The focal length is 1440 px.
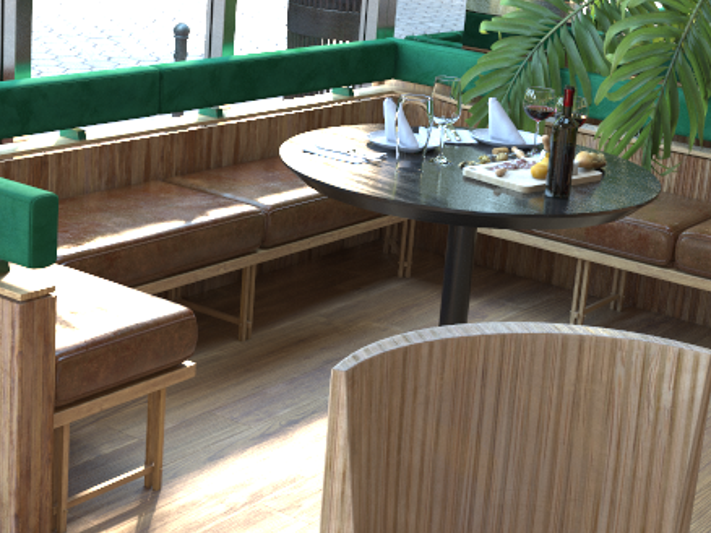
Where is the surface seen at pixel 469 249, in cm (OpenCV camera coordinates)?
(33, -5, 420)

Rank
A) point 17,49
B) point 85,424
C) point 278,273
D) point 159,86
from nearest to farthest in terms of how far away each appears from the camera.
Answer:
point 85,424
point 17,49
point 159,86
point 278,273

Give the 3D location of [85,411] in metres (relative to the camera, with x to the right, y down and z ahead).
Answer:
(-0.63, 0.34, 3.37)

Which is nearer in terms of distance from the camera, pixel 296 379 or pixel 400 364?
pixel 400 364

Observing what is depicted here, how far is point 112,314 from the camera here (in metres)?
3.52

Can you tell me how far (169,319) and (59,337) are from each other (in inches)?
12.2

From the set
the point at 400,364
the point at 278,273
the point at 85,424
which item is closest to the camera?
the point at 400,364

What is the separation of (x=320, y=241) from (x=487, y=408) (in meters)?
3.29

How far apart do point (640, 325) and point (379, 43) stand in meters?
1.55

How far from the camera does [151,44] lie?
5.00 metres

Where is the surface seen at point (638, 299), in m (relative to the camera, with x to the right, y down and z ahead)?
(1.07, 0.12, 5.45)

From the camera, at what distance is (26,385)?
318cm

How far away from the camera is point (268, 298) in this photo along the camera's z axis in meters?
5.22

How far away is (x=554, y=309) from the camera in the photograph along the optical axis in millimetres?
5353

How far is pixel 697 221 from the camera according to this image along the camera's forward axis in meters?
4.95

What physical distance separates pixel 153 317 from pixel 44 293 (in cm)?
42

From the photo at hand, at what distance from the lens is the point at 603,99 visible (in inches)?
211

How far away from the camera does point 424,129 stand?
3929 mm

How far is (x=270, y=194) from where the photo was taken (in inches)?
188

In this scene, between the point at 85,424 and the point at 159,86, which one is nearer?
the point at 85,424

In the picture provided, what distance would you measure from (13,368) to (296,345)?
1.71 metres

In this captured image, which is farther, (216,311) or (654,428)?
(216,311)

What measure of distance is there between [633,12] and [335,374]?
4340 mm
